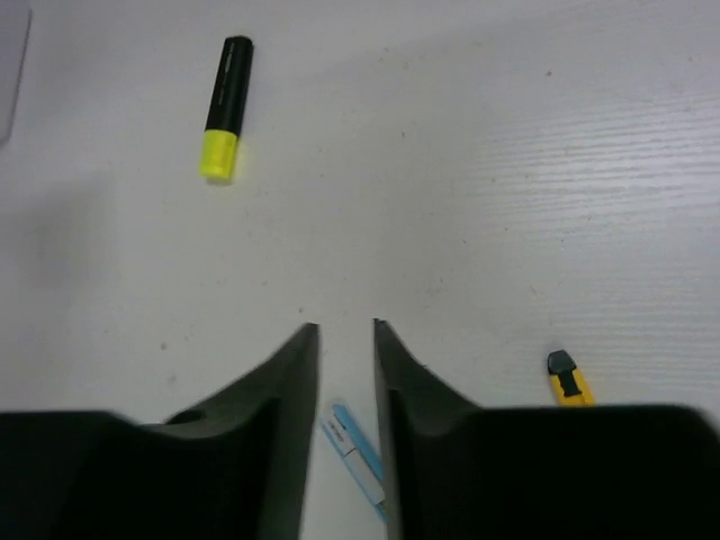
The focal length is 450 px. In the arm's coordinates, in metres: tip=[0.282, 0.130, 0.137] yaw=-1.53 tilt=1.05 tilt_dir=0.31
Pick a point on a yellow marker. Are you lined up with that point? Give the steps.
Yellow marker: pixel (570, 388)
Spot straight below the gripper: (440, 327)
Offset right in the image ≈ 0.067 m
Offset up in the image ≈ -0.031 m
Image right, in the arm's axes = (cos(yaw), sin(yaw)) = (cos(-1.53), sin(-1.53)) = (0.041, -0.999)
Image up, in the arm's axes = (-sin(yaw), cos(yaw)) = (0.999, 0.041)
Move = offset right × image right + offset up × image up = 0.067 × (0.041, -0.999) + (-0.031) × (0.999, 0.041) = (-0.028, -0.068) m
Target = tip + move = (0.282, 0.130) + (-0.028, -0.068) = (0.254, 0.062) m
Length of the move = √((-0.028)² + (-0.068)²) = 0.074 m
Lined up (within 0.02 m)? 0.074 ≥ 0.02, so no
